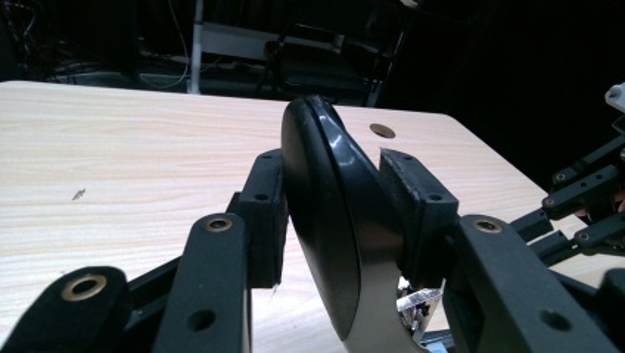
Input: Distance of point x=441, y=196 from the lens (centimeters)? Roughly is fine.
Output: Looks like 8 centimeters.
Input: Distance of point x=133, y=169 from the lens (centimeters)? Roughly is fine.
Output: Looks like 34 centimeters.
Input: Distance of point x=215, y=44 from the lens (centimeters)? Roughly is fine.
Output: Looks like 163 centimeters.
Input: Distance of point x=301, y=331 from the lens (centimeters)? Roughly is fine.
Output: Looks like 25 centimeters.
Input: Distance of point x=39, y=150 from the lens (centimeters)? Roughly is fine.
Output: Looks like 32 centimeters.
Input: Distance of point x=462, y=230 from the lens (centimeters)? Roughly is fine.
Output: Looks like 7 centimeters.
